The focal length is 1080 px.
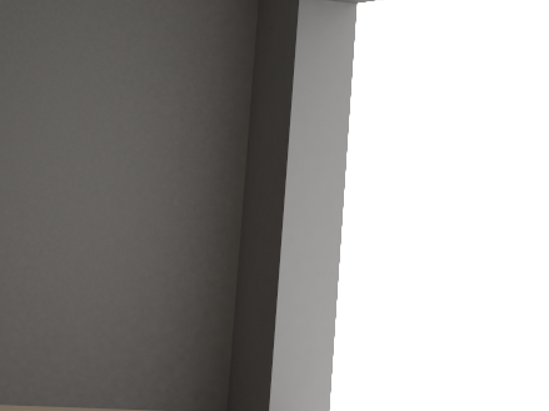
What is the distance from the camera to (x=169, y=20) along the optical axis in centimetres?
583

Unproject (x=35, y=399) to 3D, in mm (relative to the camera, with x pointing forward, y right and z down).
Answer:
(5889, -1251, 995)

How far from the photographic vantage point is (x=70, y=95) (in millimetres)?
5730

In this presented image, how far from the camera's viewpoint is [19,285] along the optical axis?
5786 mm

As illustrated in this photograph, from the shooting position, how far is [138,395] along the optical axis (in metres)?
6.04

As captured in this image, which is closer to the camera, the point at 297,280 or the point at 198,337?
the point at 297,280

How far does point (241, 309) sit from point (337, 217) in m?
0.88

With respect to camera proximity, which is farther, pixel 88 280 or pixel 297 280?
pixel 88 280

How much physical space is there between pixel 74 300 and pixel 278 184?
4.27 ft

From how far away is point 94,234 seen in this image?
19.2 feet

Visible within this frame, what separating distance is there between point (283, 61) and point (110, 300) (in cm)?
159

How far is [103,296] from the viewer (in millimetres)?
5919

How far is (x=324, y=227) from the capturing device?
17.8ft

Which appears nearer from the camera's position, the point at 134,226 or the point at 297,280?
the point at 297,280

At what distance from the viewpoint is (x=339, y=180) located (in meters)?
5.42

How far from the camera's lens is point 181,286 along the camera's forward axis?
6034 mm

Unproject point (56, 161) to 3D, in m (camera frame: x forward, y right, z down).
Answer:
(5.76, -1.15, -0.22)

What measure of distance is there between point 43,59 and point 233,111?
1.09m

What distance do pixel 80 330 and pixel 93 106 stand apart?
117 centimetres

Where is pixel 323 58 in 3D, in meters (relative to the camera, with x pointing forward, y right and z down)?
(5.32, 0.24, -0.71)

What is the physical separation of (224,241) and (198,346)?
57 cm
